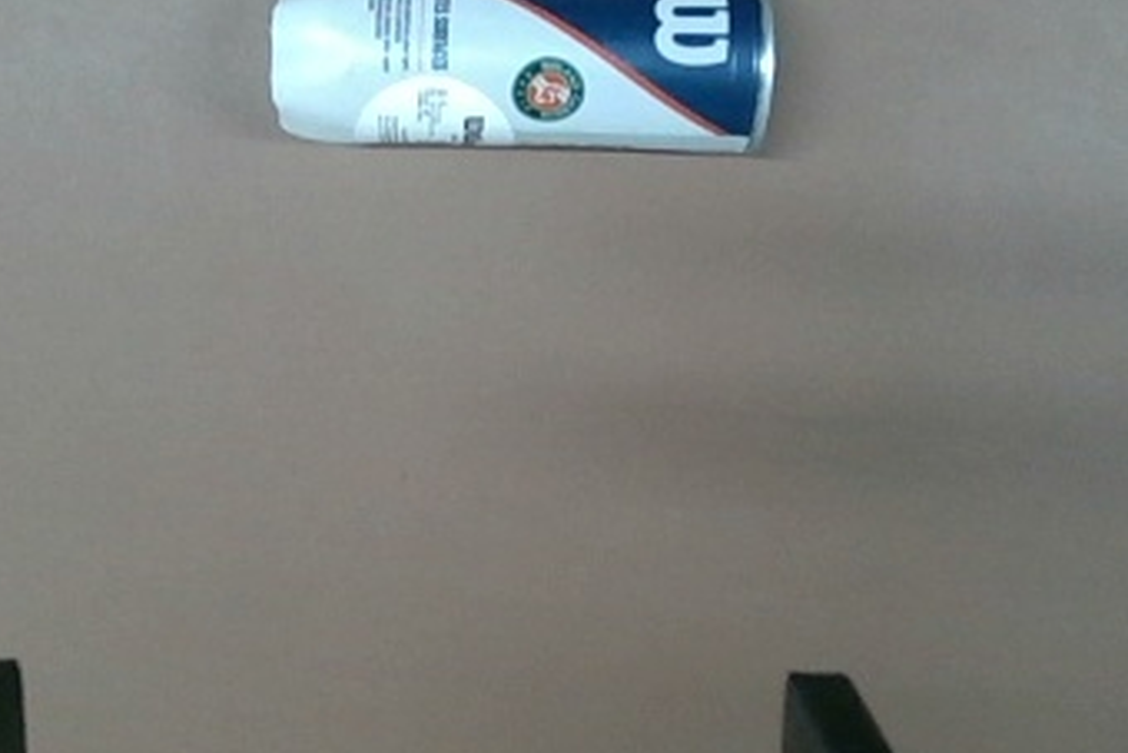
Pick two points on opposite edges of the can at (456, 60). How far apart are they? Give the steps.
Actual size ≈ 21.3 cm
Opposite edges: (272, 56), (773, 67)
Apparent size = √((773 − 272)² + (67 − 56)²) = 501 px
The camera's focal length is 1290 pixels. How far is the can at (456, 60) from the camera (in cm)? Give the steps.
Depth = focal length × actual size ÷ apparent size = 1290 × 21.3 ÷ 501 = 54.8 cm
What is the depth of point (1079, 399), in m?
0.629
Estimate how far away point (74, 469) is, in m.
0.636
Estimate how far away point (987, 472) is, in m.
0.634
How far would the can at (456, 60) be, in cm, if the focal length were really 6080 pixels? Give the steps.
Depth = focal length × actual size ÷ apparent size = 6080 × 21.3 ÷ 501 = 258.5 cm
